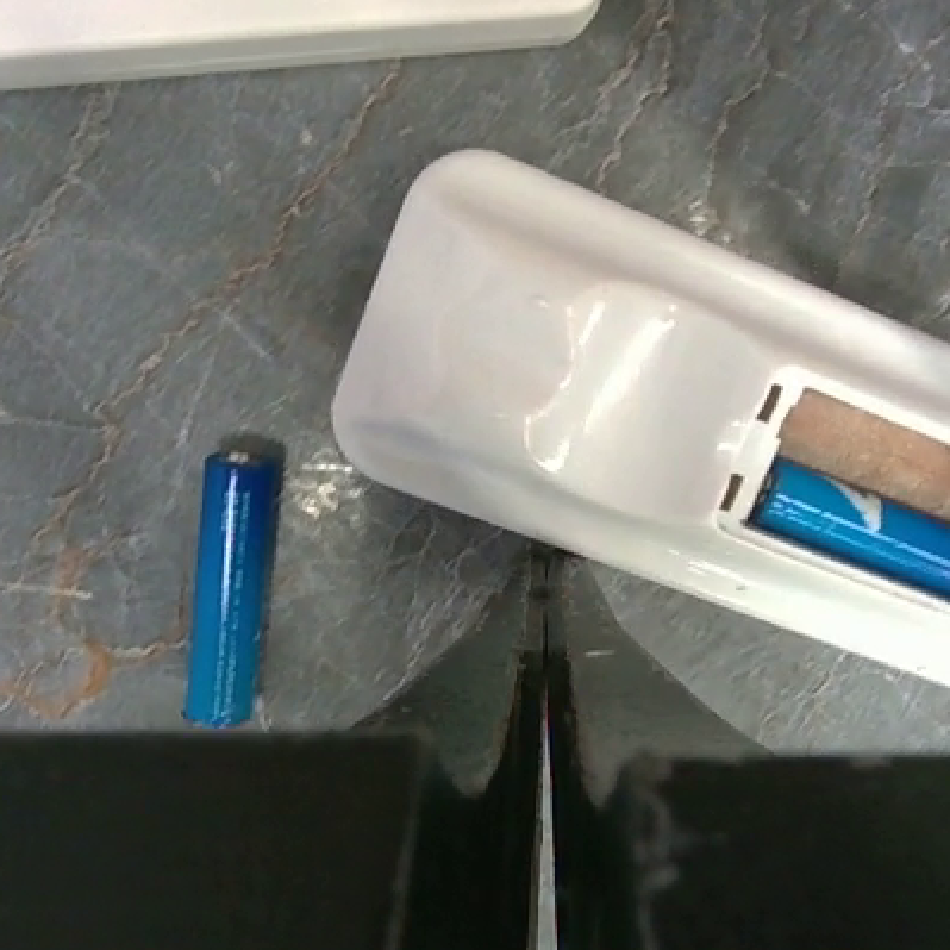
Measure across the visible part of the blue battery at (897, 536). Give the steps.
True span: about 1.0 cm
Opposite edges: (883, 574), (909, 507)
Span in the image = sqrt((909 - 883)^2 + (574 - 507)^2) = 72 px
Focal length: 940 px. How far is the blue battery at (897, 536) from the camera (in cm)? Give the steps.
Distance from the camera = focal length * true span / span in the image = 940 * 1.0 / 72 = 13.1 cm
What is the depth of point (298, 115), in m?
0.135
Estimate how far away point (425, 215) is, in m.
0.124
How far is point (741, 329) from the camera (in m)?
0.129
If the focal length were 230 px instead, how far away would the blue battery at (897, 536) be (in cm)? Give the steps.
Distance from the camera = focal length * true span / span in the image = 230 * 1.0 / 72 = 3.2 cm
